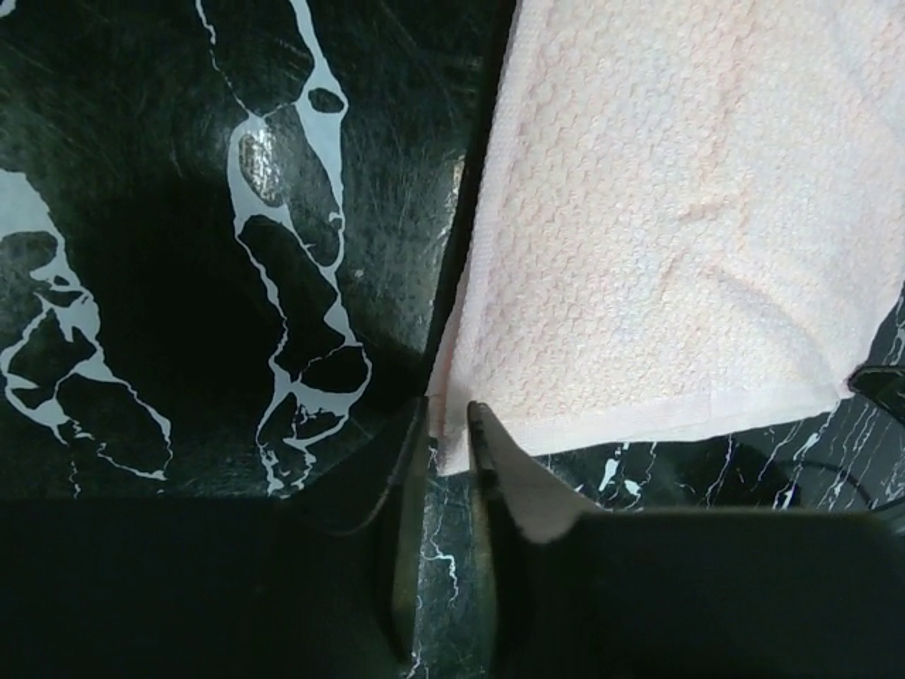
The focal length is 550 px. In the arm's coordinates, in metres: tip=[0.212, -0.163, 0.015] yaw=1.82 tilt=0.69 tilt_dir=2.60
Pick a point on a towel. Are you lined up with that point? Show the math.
Towel: at (686, 268)
Where the gripper would land if lowered straight down: (439, 408)
Gap right in the picture: about 0.091 m
Gap up in the picture: about 0.029 m
Picture right, in the arm's axes = (cos(yaw), sin(yaw)) = (cos(1.82), sin(1.82)) = (-0.247, 0.969)
Picture up, in the arm's axes = (-sin(yaw), cos(yaw)) = (-0.969, -0.247)
Move = gap right * picture right + gap up * picture up = 0.091 * (-0.247, 0.969) + 0.029 * (-0.969, -0.247) = (-0.051, 0.081) m
New position = tip + move = (0.212, -0.163) + (-0.051, 0.081) = (0.161, -0.082) m
Distance to move = sqrt((-0.051)^2 + 0.081^2) = 0.096 m
Lined up (within 0.02 m)? 0.096 >= 0.02, so no
